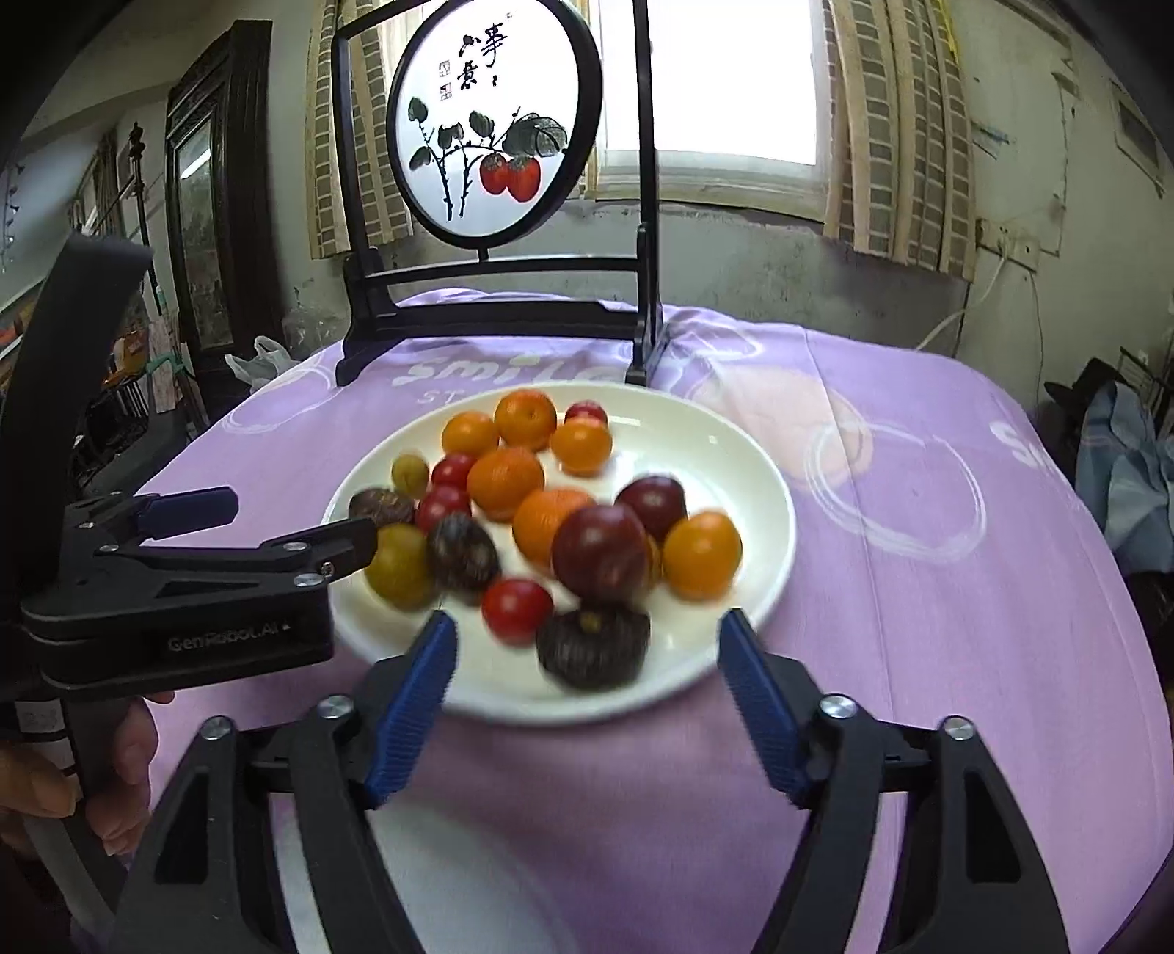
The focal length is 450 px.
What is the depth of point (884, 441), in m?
0.298
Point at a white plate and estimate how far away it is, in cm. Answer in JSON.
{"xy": [662, 432], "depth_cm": 30.5}
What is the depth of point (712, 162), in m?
0.759
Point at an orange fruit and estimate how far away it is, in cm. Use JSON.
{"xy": [507, 475], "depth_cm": 24.1}
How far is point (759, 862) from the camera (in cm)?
11.7
